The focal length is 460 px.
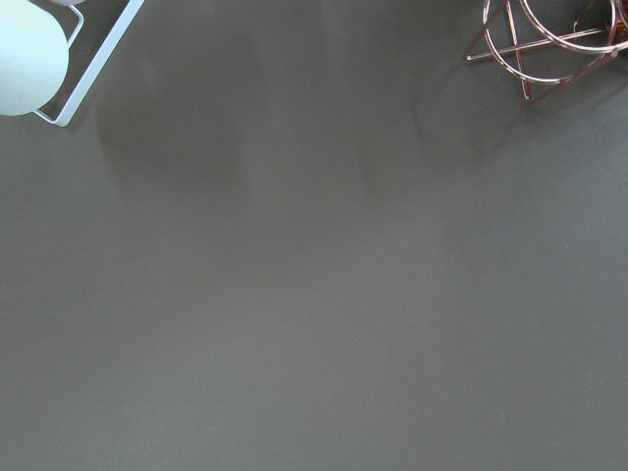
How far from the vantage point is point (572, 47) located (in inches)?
9.74

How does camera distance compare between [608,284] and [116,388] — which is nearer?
[608,284]

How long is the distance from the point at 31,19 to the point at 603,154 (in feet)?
1.37

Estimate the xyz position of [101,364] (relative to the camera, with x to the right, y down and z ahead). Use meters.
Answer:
(-0.183, 0.109, 0.391)

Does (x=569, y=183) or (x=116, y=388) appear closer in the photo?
(x=569, y=183)

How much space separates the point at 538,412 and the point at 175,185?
0.35m

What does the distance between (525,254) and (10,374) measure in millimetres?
449

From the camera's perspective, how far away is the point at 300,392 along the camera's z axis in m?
0.38

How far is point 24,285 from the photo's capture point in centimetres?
39.2

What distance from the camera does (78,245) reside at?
388 mm

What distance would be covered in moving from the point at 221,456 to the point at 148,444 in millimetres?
64

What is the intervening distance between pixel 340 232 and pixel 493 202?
0.409 feet

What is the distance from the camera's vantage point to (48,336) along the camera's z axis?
1.289ft

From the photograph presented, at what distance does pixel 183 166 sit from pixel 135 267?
9.5 cm

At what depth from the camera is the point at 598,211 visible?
0.36 metres

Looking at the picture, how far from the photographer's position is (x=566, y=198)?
0.36 metres

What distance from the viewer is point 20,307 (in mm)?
393

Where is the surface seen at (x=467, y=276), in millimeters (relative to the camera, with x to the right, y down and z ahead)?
(124, 31, 371)

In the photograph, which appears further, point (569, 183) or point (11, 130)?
point (11, 130)

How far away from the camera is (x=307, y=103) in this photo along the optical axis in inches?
14.70

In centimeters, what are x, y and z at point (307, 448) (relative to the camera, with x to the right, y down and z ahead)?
(-0.6, 17.8, 38.5)
